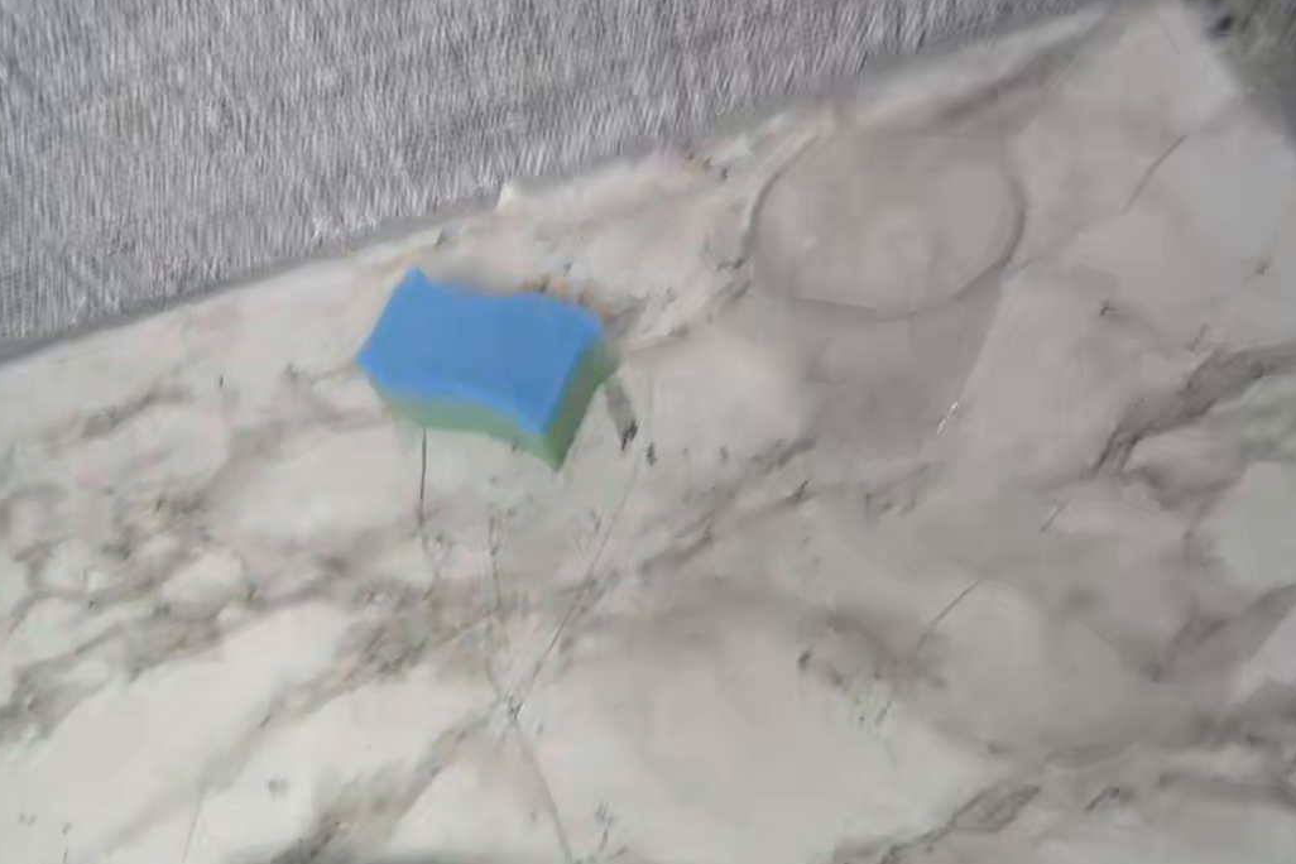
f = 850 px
> Is the 10 centimeters opening of the gripper wide enough for the sponge at (497, 363)? Write 1 for yes and 0 for no.
1
> From the green underside at (430, 411) to the sponge at (497, 363): what is the 3D move in camera-relative left/right, up/down and forward/back? I need it in centimetres.
3.2 centimeters to the right, 1.8 centimeters up and 1.8 centimeters back
